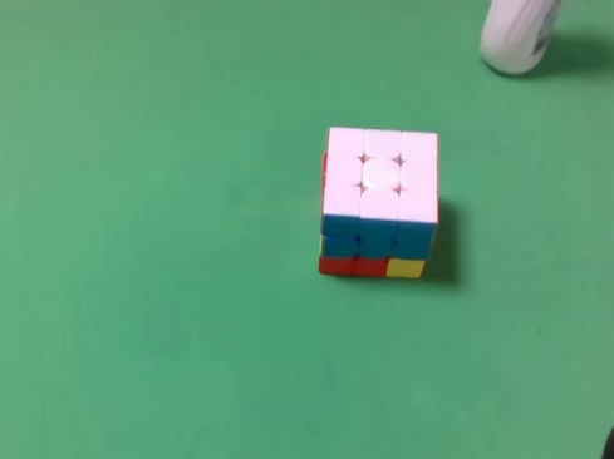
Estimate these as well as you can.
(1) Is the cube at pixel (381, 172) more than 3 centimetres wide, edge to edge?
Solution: yes
